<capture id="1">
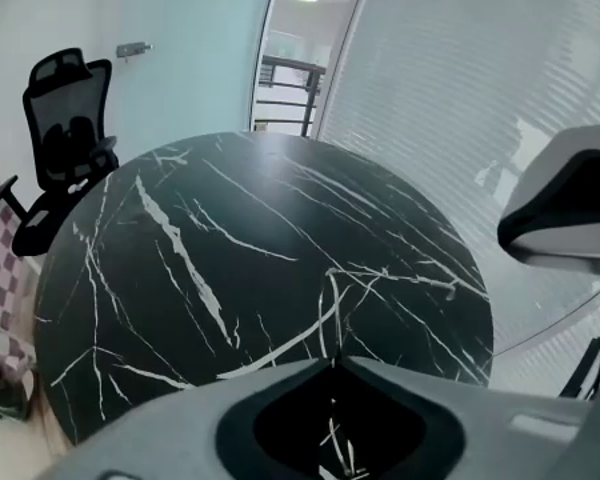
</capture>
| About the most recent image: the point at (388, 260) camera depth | 29.3 cm |
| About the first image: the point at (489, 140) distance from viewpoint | 34.9 cm |
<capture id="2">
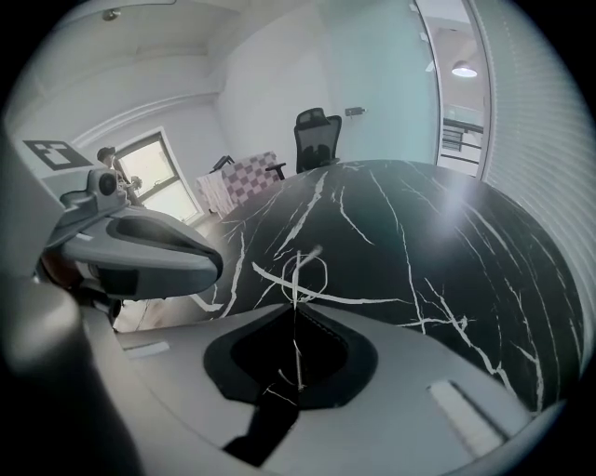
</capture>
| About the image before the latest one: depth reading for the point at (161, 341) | 16.7 cm |
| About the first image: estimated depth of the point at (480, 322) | 22.7 cm |
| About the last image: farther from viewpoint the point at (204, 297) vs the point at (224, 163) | The point at (224, 163) |
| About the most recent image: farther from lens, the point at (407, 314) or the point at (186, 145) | The point at (186, 145) |
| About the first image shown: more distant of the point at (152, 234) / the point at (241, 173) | The point at (241, 173) |
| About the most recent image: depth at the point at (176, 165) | 186.4 cm |
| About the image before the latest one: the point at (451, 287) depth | 27.1 cm |
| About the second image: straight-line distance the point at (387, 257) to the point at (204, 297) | 23.6 cm |
